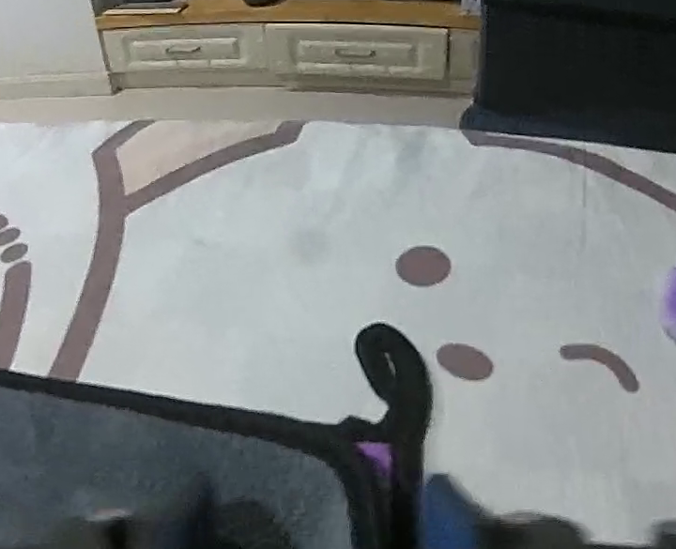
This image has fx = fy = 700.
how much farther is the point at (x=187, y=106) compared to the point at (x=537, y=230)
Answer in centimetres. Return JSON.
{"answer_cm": 163.5}
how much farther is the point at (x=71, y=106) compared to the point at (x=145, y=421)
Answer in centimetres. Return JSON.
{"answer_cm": 177.6}
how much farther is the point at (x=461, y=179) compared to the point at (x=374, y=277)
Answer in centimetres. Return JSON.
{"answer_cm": 4.1}
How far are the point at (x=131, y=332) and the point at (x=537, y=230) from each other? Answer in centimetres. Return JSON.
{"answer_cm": 15.3}
